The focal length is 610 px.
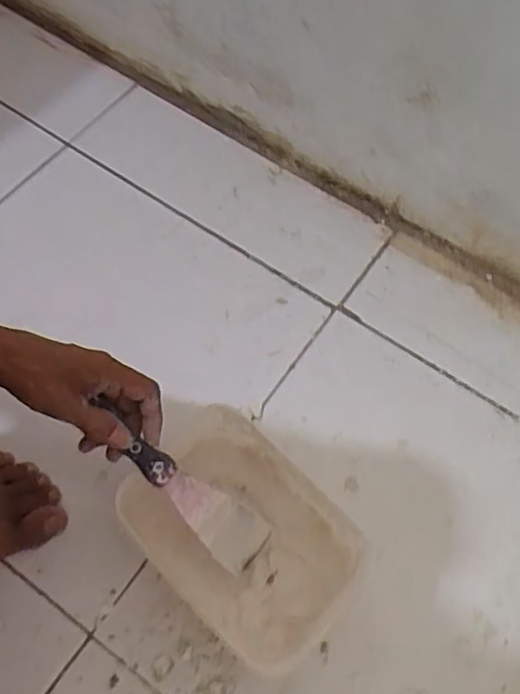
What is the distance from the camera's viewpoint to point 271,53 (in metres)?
0.700

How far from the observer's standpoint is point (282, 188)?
77.6 centimetres

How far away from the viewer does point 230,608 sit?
1.736 ft

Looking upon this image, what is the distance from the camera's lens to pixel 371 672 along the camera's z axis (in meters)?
0.525

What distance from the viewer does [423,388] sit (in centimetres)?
64.2

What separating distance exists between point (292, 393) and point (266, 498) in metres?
0.119

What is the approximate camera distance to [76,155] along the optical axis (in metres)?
0.798

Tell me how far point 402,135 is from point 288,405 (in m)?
0.322

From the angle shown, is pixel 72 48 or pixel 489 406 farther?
pixel 72 48

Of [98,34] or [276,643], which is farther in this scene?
[98,34]

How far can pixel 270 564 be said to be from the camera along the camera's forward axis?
0.557 m

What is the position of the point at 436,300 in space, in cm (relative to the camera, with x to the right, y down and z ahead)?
(20.1, -5.3, 69.9)

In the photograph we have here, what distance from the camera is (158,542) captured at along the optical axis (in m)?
0.548

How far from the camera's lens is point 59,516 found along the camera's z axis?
0.562m

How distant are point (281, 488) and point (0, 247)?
45.1 cm

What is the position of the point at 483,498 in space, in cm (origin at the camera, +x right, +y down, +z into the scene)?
(21.5, 14.6, 59.4)

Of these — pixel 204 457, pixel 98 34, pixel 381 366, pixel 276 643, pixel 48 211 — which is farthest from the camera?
pixel 98 34

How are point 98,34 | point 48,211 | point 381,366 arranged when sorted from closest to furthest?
point 381,366
point 48,211
point 98,34

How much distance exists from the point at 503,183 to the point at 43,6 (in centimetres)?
69.7

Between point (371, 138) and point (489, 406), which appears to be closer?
point (489, 406)

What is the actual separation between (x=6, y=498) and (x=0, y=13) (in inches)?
30.06

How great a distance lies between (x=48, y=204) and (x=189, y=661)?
542 mm

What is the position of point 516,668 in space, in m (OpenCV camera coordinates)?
(0.222, 0.278, 0.533)
